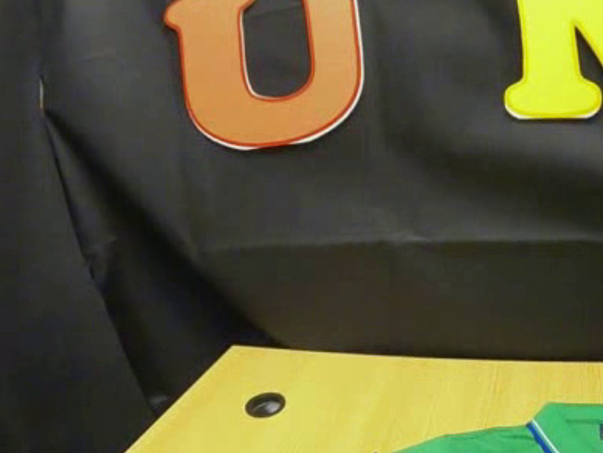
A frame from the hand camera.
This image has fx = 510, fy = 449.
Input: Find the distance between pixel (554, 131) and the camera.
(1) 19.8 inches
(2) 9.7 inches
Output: 1
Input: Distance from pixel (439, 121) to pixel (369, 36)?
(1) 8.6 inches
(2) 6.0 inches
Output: 2
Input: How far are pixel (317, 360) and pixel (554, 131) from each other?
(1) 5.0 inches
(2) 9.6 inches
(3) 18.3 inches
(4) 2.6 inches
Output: 3
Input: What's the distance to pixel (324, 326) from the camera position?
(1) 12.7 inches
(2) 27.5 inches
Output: 2
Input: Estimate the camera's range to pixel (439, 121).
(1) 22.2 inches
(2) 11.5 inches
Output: 1
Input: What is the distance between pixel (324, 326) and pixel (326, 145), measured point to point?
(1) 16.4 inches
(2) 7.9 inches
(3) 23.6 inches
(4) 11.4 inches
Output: 4
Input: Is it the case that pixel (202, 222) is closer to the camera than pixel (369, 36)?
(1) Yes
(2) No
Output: 2
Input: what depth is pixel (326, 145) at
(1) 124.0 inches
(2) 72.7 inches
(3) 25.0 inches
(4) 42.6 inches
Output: 3
